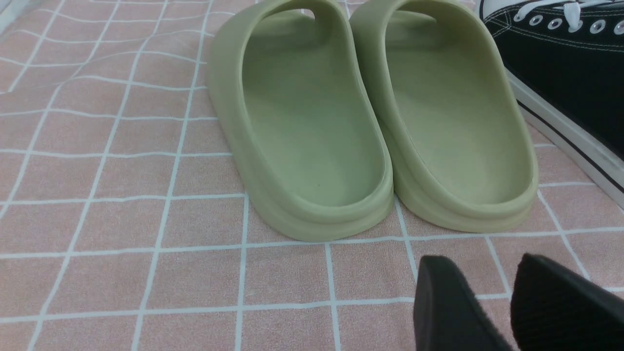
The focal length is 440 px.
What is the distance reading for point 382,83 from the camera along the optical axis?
0.33 meters

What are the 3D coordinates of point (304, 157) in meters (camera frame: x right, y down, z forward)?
(-0.007, -0.018, 0.329)

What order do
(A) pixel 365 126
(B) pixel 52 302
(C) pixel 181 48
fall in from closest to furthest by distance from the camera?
1. (B) pixel 52 302
2. (A) pixel 365 126
3. (C) pixel 181 48

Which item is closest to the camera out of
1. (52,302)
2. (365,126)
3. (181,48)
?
(52,302)

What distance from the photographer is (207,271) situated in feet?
0.90

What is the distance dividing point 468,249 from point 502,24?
0.23 m

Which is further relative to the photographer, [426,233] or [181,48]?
[181,48]

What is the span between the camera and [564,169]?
34.8cm

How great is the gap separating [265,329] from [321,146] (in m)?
0.14

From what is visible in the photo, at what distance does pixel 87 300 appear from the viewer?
0.843ft

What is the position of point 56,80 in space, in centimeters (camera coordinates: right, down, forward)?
(-24.4, -9.5, 41.8)

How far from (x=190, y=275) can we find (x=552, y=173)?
0.28 m

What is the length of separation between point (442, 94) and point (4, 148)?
0.36 metres

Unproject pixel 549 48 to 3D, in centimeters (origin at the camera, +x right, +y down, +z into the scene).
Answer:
(19.5, -10.9, 36.6)

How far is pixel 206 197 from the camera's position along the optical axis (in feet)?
1.04

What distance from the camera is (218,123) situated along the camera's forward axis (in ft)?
1.23

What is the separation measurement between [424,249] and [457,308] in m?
0.21

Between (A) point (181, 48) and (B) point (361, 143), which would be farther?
(A) point (181, 48)

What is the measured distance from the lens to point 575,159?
34.9cm

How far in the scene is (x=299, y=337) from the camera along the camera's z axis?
243 millimetres

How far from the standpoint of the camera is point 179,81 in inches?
16.27

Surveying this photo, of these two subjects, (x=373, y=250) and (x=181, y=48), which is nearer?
(x=373, y=250)

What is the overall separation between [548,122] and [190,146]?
0.29 meters
